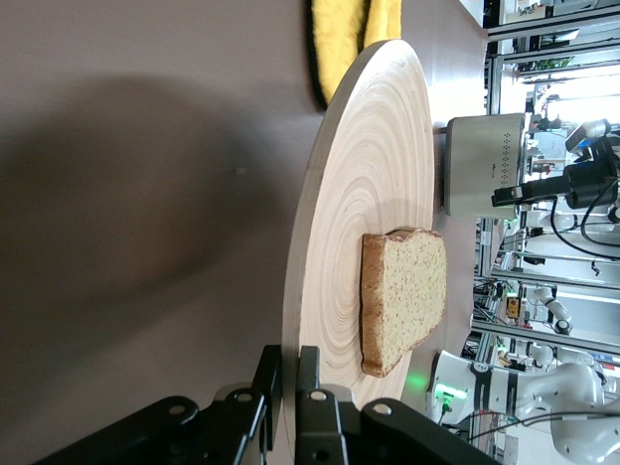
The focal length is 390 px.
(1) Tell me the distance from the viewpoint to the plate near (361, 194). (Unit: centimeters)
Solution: about 25.7 centimeters
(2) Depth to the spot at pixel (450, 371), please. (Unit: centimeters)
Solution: about 105.6 centimeters
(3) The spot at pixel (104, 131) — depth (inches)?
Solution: about 8.7 inches
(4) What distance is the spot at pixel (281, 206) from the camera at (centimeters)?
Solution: about 37.5 centimeters
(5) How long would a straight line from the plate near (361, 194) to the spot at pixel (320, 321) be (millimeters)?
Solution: about 93 millimeters
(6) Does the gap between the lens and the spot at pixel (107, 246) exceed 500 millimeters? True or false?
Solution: false
